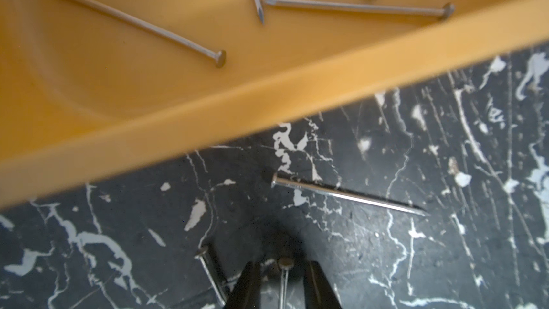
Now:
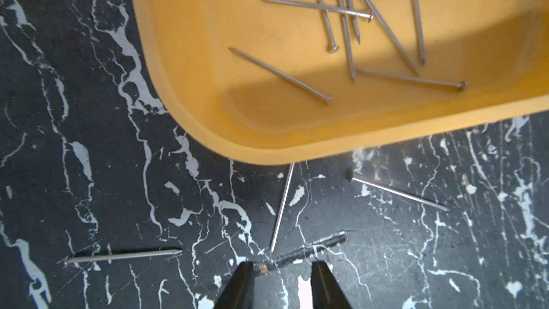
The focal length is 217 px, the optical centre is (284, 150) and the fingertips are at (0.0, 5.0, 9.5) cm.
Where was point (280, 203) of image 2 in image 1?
[171, 228]
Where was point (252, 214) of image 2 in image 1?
[131, 248]
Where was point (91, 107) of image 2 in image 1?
out of view
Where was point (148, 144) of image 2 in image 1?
out of view
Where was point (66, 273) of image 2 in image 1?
out of view
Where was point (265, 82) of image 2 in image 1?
[113, 40]
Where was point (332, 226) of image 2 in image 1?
[254, 253]
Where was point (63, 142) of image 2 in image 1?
out of view
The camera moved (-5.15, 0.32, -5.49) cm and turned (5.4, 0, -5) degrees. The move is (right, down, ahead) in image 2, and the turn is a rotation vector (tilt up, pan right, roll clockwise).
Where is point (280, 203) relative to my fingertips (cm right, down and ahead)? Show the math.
In image 1: (171, 228)
Lens distortion: small
Without the rotation = (171, 228) rotated by (-5.4, 0, 5) degrees = (159, 241)
Disparity in x = 159 - 280 = -121 px
Pixels from centre = 159 - 284 = -125 px
Depth = (focal length * move right - pixels from centre * move ahead) / disparity = (217 * (-5.15) - (-125) * (-5.49)) / (-121) = (-1117.55 - 686.25) / (-121) = -1803.8 / (-121) = 14.9 cm
Right of the camera ≈ -0.3 cm
Down from the camera ≈ 3.4 cm
Offset = (right, down, depth) - fingertips = (-0.3, 3.4, 14.9) - (0.0, 5.0, 9.5) = (-0.3, -1.6, 5.4) cm
Between the fingers? no
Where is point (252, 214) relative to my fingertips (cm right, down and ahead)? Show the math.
In image 1: (131, 248)
Lens distortion: small
Without the rotation = (131, 248) rotated by (-5.4, 0, 5) degrees = (115, 259)
Disparity in x = 115 - 252 = -137 px
Pixels from centre = 115 - 284 = -169 px
Depth = (focal length * move right - pixels from centre * move ahead) / disparity = (217 * (-5.15) - (-169) * (-5.49)) / (-137) = (-1117.55 - 927.81) / (-137) = -2045.36 / (-137) = 14.9 cm
Right of the camera ≈ -2.2 cm
Down from the camera ≈ 4.1 cm
Offset = (right, down, depth) - fingertips = (-2.2, 4.1, 14.9) - (0.0, 5.0, 9.5) = (-2.2, -0.9, 5.4) cm
Between the fingers? no
